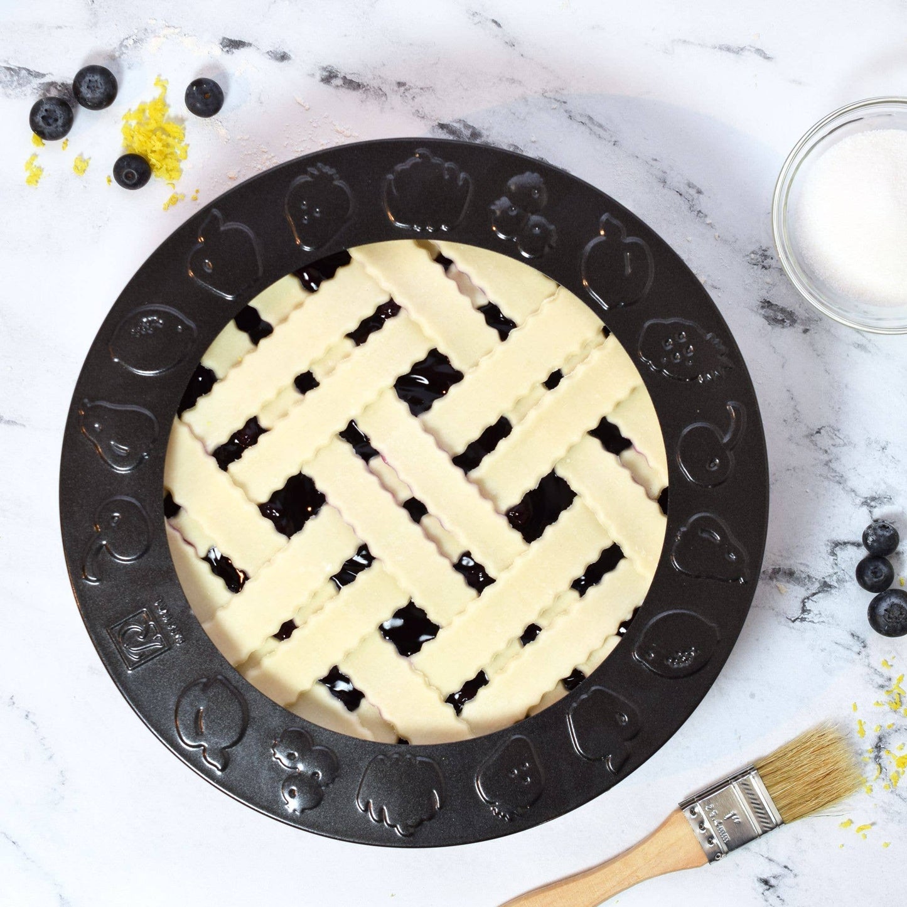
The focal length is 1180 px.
**The unbaked pie at (415, 491) width? Use m.**
0.194 m or so.

**I'd like the distance from the camera to the metal ferrule at (731, 813). Use m.**
Its depth is about 0.484 m.

**Determine the physical width of the brush bristles at (811, 772). Use m.**
Best guess: 0.032 m.

